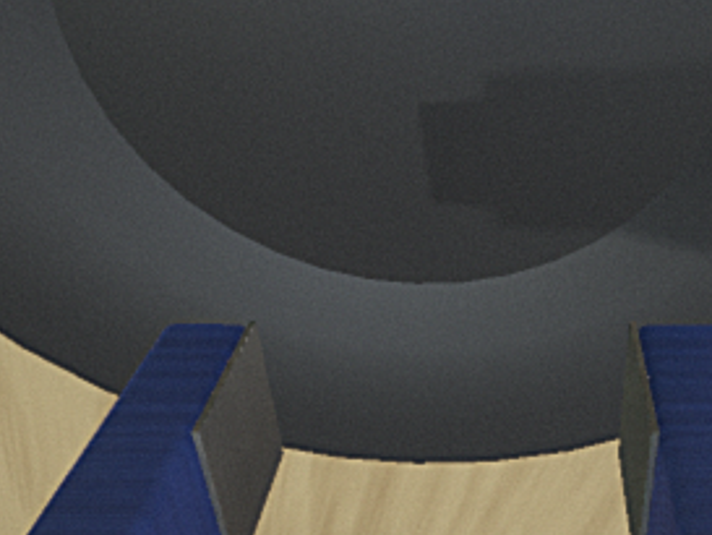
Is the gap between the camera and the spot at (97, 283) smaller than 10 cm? No.
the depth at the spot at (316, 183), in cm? The camera is 16.3 cm from the spot at (316, 183).
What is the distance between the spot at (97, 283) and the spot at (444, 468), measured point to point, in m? 0.119 m
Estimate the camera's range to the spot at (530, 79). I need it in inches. Around 5.3 in.
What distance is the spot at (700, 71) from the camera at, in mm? About 125 mm.
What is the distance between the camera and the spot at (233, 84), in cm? About 14.9 cm.
